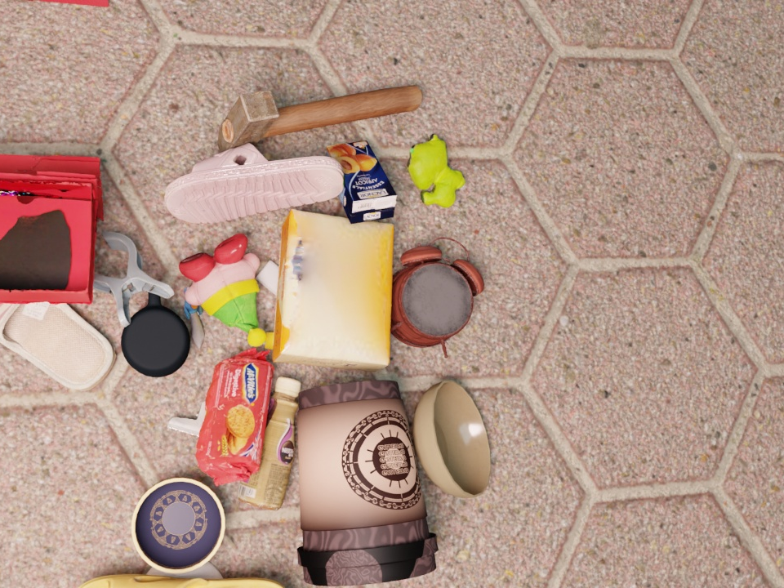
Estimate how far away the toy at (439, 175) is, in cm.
106.4
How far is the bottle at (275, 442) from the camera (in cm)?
96.7
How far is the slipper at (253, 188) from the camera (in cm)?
97.4
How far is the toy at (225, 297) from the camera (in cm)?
97.1
